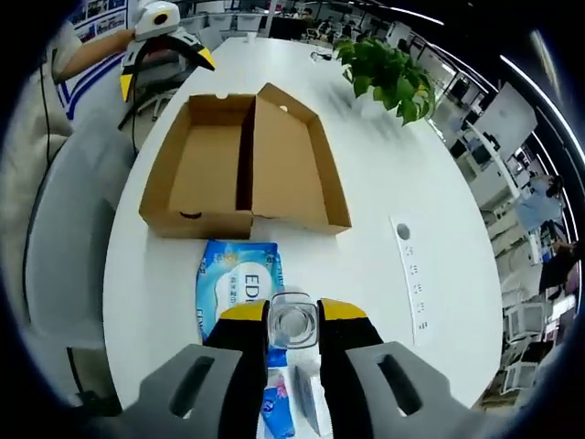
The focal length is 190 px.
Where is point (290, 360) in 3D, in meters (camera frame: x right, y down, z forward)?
(-0.005, 0.210, 0.223)

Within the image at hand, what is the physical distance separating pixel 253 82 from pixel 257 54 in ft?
1.46

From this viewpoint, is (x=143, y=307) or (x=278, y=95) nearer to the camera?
(x=143, y=307)

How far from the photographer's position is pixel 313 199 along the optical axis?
0.32 metres

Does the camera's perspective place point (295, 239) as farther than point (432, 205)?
No

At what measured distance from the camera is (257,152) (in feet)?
0.89

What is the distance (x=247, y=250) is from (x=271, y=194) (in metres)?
0.08

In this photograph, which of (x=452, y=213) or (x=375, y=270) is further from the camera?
(x=452, y=213)

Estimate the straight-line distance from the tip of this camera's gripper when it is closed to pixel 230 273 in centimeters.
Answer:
14.0

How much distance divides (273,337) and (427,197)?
21.71 inches

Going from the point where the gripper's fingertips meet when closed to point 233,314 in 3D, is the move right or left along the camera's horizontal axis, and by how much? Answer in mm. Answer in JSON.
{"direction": "left", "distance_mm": 42}

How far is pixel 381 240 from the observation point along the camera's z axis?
1.150ft

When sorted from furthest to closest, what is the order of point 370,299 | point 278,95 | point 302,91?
point 302,91 → point 278,95 → point 370,299

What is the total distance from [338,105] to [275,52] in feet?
2.15

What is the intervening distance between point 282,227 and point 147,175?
30.1 centimetres

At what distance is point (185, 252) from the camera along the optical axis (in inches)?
10.36

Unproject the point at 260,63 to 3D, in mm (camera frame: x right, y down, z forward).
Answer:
(-153, -697, 667)

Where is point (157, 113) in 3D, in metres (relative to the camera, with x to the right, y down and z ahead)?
(-1.365, -1.030, 1.376)

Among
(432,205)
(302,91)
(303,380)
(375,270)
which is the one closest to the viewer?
(303,380)

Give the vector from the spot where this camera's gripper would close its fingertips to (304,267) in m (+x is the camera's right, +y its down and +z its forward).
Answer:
(0.006, 0.025, 0.168)

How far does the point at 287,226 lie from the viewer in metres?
0.32

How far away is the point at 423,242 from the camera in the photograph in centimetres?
37.4

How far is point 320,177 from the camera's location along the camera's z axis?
0.36 meters

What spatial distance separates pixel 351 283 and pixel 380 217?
162 millimetres

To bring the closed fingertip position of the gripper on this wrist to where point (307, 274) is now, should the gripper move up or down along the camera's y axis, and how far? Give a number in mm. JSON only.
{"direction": "down", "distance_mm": 36}

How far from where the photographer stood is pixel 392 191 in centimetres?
42.4

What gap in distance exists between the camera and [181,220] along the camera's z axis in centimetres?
21.6
